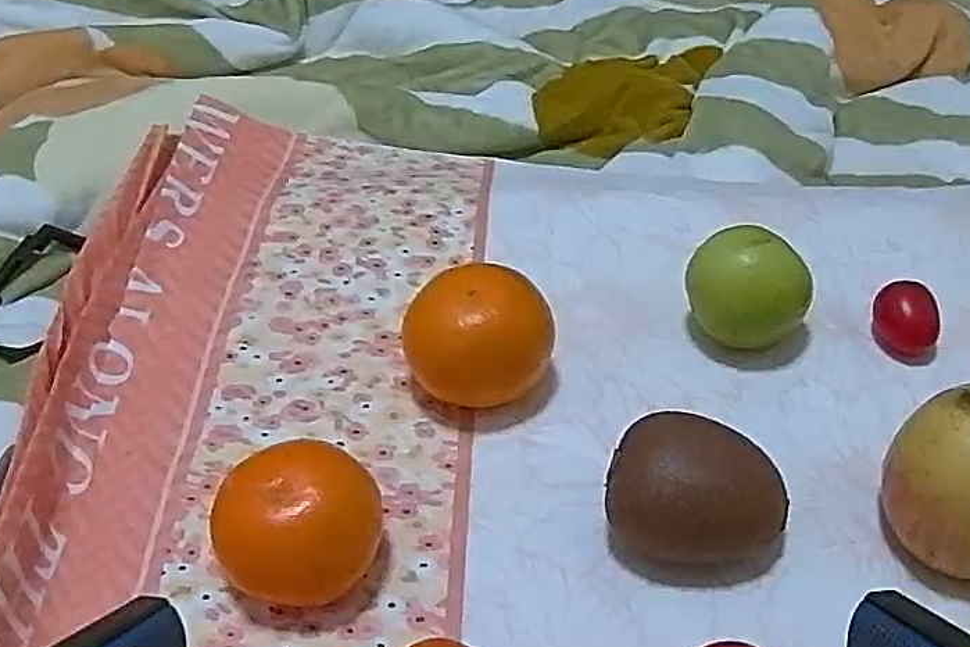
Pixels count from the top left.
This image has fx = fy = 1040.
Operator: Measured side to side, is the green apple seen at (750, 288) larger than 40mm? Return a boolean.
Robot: true
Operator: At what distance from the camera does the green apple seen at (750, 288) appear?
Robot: 0.414m
